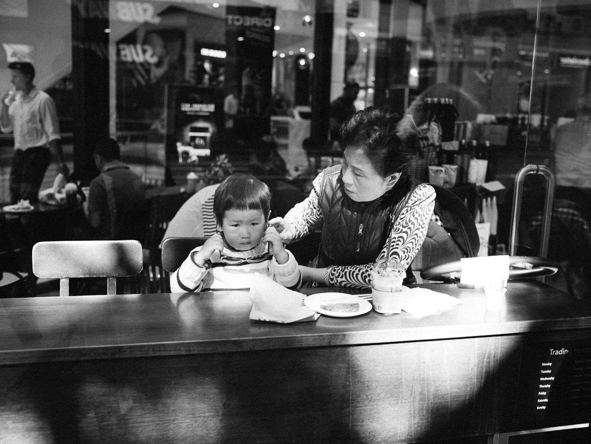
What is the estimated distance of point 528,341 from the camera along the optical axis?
6.03 ft

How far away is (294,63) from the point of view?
27.7ft

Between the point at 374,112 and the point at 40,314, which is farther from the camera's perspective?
the point at 374,112

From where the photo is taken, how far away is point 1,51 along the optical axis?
228 inches

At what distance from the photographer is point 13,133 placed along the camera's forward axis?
18.7 feet

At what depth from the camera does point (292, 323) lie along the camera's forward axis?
5.69 ft

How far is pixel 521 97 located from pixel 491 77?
2.07m

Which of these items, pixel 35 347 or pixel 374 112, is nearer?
pixel 35 347

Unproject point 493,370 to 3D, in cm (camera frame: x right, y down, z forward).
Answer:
(62, 46, 182)

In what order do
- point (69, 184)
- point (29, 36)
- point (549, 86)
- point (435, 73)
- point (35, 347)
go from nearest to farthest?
1. point (35, 347)
2. point (69, 184)
3. point (29, 36)
4. point (549, 86)
5. point (435, 73)

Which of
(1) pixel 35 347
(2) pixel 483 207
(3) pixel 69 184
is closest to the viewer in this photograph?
(1) pixel 35 347

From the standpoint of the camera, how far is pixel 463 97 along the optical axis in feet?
18.5

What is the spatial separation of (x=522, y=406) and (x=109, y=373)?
127cm

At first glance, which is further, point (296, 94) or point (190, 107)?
point (296, 94)

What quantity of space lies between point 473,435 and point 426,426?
0.58 ft

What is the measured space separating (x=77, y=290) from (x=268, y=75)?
3.79 metres

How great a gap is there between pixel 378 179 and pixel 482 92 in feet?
29.8

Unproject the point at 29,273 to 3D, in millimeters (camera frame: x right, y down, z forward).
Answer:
(-2076, 401, 4616)

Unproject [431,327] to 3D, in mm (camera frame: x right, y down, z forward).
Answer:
(403, 313, 1733)

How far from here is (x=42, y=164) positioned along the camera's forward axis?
18.6 feet

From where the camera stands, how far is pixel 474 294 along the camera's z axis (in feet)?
6.89

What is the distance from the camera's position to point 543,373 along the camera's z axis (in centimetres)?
186

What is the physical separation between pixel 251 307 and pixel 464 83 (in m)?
10.3
